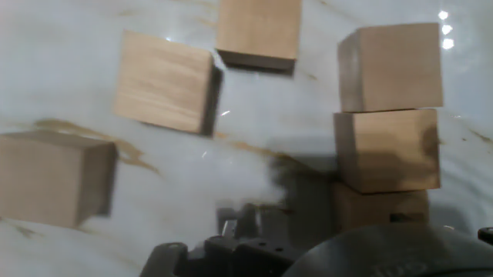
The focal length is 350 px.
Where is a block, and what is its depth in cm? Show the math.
Location: (389, 54)
Opposite edges: (339, 71), (440, 64)
Size in pixels = √((440 − 339)² + (71 − 64)²) = 101 px
Real size ≈ 7.5 cm
Distance = focal length × real size ÷ size in pixels = 350 × 7.5 ÷ 101 = 26.0 cm
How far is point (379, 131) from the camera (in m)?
0.250
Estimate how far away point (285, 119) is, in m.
0.306
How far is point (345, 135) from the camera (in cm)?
27.3
